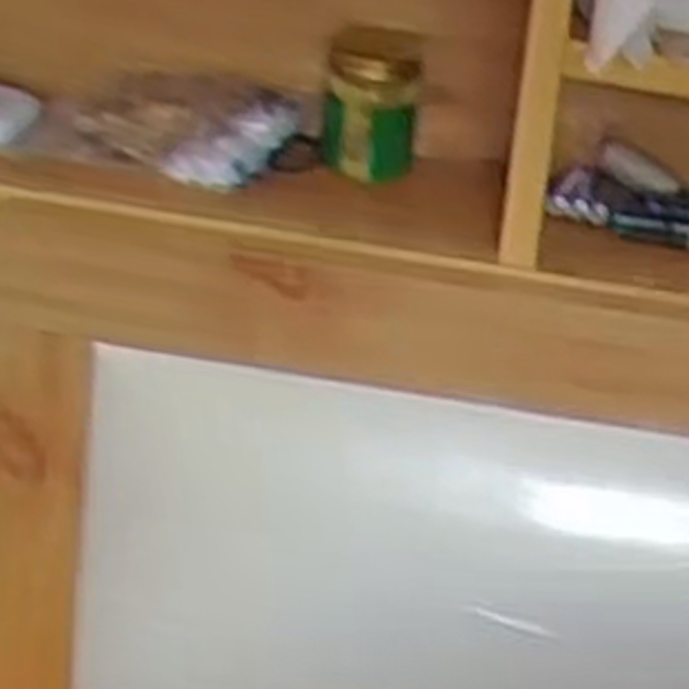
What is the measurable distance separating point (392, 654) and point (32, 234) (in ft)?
0.80

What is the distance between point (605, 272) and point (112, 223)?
0.22 metres

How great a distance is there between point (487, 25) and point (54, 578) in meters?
0.33

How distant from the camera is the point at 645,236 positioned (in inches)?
28.91

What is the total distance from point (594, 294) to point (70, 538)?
26.4 centimetres

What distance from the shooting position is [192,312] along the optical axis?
27.99 inches

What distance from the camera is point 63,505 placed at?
75.8cm

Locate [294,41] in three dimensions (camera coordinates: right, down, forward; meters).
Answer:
(-0.024, -0.145, 0.784)

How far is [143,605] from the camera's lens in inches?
30.04

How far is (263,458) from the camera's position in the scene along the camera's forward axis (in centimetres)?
72.5

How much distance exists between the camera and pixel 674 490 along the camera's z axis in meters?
0.71

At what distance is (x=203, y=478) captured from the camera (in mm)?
734

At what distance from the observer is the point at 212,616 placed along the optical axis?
751mm

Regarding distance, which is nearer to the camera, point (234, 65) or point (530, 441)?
point (530, 441)

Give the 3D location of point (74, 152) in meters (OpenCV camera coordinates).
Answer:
(-0.122, -0.088, 0.762)

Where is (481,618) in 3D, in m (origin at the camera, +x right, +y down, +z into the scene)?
(0.060, 0.120, 0.722)

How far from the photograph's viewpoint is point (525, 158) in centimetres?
68.9

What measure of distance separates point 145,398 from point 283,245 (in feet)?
0.30

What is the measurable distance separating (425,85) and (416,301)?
0.11 metres

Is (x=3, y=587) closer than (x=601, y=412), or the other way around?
(x=601, y=412)
